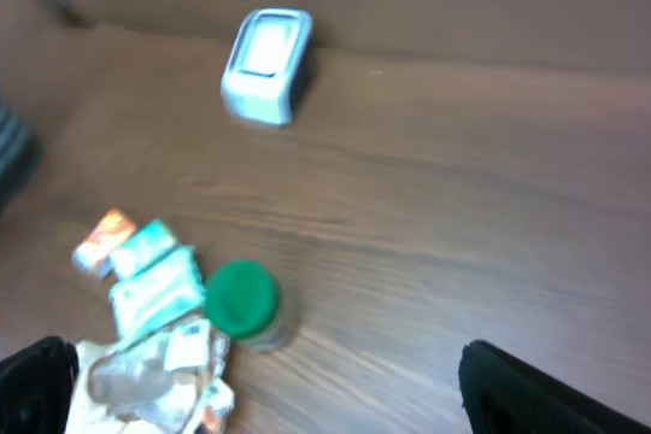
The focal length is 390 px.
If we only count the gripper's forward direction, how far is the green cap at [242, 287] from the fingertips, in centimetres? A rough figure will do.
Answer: 21
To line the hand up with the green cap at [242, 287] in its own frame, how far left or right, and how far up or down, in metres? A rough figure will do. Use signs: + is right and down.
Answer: [-0.03, 0.12]
